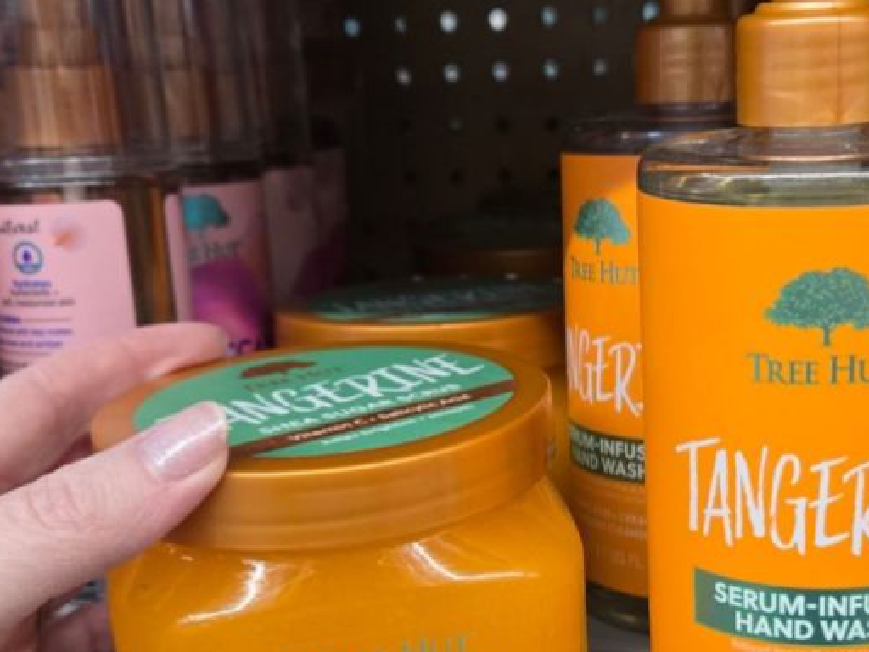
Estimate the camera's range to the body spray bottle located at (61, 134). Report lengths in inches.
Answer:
Roughly 20.2 in.
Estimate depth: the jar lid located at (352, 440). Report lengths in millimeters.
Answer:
Roughly 415 mm.
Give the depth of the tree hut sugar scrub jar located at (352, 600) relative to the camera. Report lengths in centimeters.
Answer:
Roughly 40.6 cm.
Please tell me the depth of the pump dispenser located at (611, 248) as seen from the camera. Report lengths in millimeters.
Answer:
Roughly 468 mm.
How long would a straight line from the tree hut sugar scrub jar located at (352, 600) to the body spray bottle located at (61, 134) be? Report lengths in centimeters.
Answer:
Roughly 18.0 cm.
